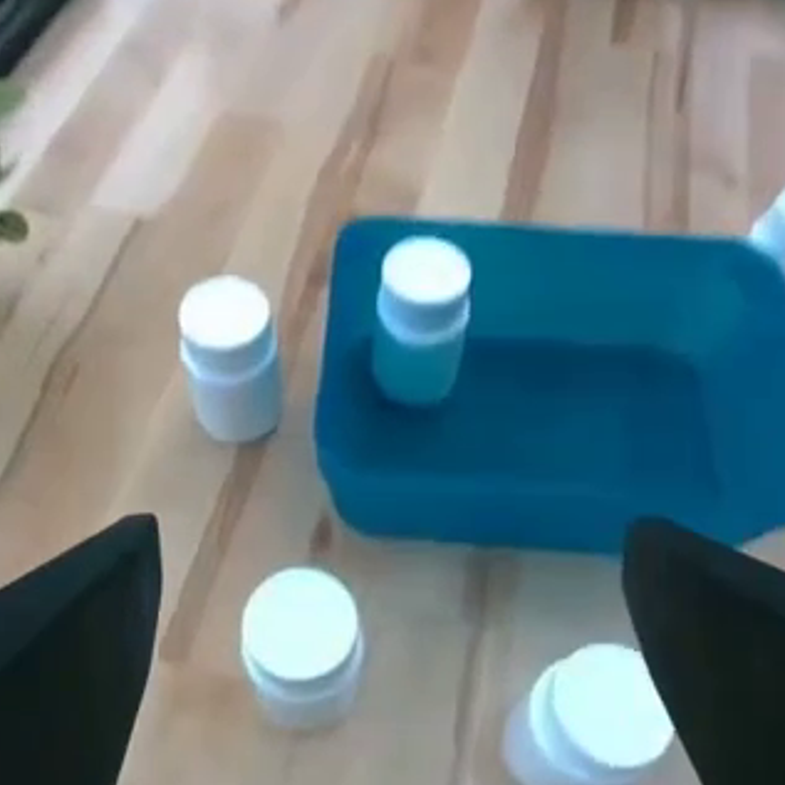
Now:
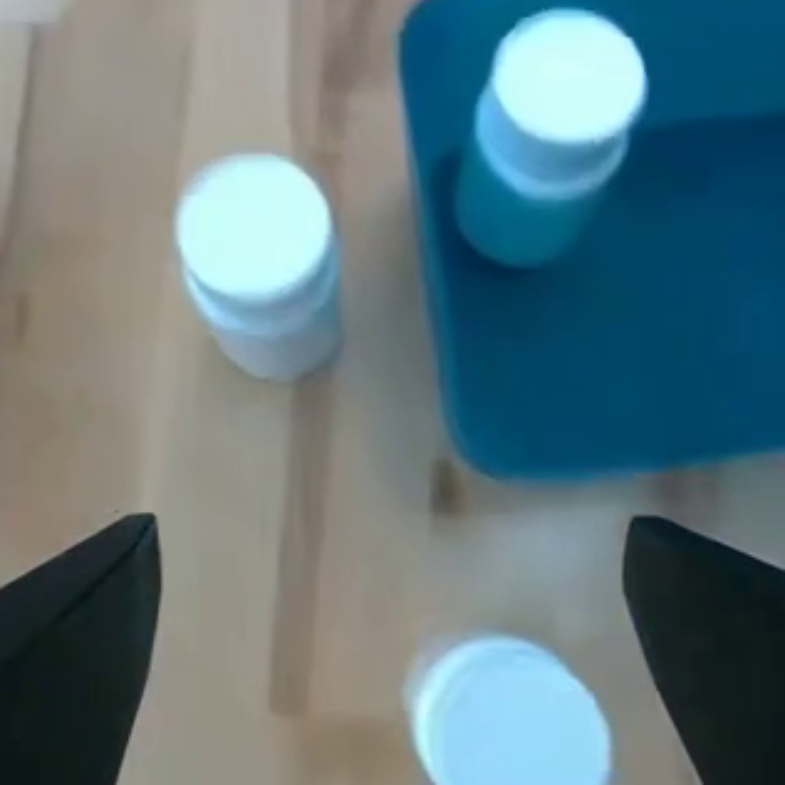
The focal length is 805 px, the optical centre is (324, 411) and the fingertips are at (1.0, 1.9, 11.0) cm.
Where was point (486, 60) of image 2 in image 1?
[381, 258]
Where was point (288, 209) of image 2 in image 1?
[251, 302]
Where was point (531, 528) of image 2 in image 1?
[377, 581]
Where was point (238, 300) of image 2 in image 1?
[206, 349]
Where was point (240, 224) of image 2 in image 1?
[220, 310]
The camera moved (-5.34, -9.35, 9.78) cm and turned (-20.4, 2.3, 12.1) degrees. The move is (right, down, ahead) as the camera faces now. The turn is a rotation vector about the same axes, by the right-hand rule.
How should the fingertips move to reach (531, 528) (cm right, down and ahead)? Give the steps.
In image 1: (377, 581)
Lens distortion: small
Corrected for the turn = (377, 581) rotated by (20.4, -2.3, -12.1) degrees = (348, 282)
Disparity in y = 282 − 528 = -246 px
Pixels from centre = 282 − 411 = -129 px
Depth = (focal length × move down − pixels from centre × move ahead) / disparity = (805 × (-9.35) − (-129) × 9.78) / (-246) = (-7526.75 − (-1261.62)) / (-246) = -6265.13 / (-246) = 25.5 cm
Right of the camera = (x − centre x) × depth / focal length = (531 − 324) × 25.5 / 805 = 6.6 cm
Down from the camera = (y − centre y) × depth / focal length = (528 − 411) × 25.5 / 805 = 3.7 cm
From the fingertips = (right, down, depth) − fingertips = (6.6, 3.7, 25.5) − (1.0, 1.9, 11.0) = (5.6, 1.8, 14.5) cm
Would closing now pinch that exact spot? no
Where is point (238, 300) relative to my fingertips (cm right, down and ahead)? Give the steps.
In image 1: (206, 349)
Lens distortion: small
Corrected for the turn = (206, 349) rotated by (20.4, -2.3, -12.1) degrees = (116, 74)
Disparity in y = 74 − 300 = -226 px
Pixels from centre = 74 − 411 = -337 px
Depth = (focal length × move down − pixels from centre × move ahead) / disparity = (805 × (-9.35) − (-337) × 9.78) / (-226) = (-7526.75 − (-3295.86)) / (-226) = -4230.89 / (-226) = 18.7 cm
Right of the camera = (x − centre x) × depth / focal length = (238 − 324) × 18.7 / 805 = -2.0 cm
Down from the camera = (y − centre y) × depth / focal length = (300 − 411) × 18.7 / 805 = -2.6 cm
From the fingertips = (right, down, depth) − fingertips = (-2.0, -2.6, 18.7) − (1.0, 1.9, 11.0) = (-3.0, -4.5, 7.7) cm
Would closing now pinch that exact spot? no
